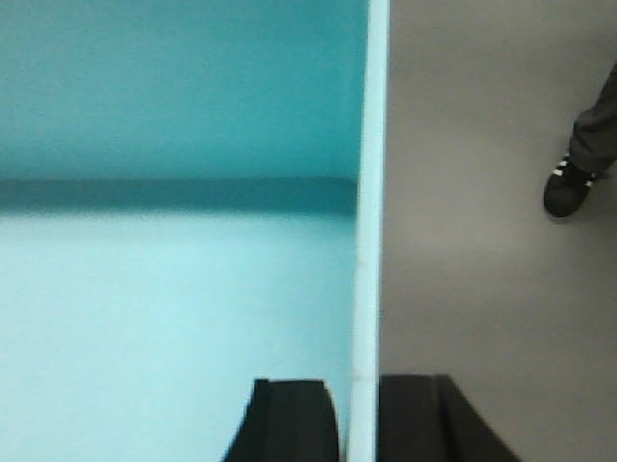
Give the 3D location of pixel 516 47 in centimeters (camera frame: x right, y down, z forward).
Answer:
(59.1, -52.2, 189.1)

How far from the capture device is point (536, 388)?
1.279m

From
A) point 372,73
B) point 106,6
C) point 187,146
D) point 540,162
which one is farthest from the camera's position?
point 540,162

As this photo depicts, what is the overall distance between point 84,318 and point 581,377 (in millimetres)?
1247

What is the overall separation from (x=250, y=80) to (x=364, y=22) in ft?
0.207

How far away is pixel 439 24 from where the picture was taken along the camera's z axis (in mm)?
1978

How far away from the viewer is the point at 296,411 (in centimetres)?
10.3

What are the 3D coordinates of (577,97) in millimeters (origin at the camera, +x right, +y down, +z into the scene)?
(712, -354, 1753)

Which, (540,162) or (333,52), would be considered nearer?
(333,52)

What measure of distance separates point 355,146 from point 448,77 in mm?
1652

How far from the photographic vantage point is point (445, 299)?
141.9 cm

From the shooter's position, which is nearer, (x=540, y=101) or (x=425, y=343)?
(x=425, y=343)

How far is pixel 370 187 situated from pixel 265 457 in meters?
0.056

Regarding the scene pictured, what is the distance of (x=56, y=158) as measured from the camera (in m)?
0.276

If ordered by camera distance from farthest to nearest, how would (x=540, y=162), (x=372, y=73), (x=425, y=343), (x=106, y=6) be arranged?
1. (x=540, y=162)
2. (x=425, y=343)
3. (x=106, y=6)
4. (x=372, y=73)

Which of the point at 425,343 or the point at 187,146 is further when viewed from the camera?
the point at 425,343

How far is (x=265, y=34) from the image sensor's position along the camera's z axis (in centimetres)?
23.3

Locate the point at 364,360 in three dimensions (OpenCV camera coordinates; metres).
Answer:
(0.009, 0.021, 0.110)

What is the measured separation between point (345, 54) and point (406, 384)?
158 mm

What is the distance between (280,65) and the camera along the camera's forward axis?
0.249 meters

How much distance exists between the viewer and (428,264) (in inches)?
58.30

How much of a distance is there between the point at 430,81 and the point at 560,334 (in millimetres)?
812

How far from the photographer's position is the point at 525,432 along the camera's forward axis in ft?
4.025
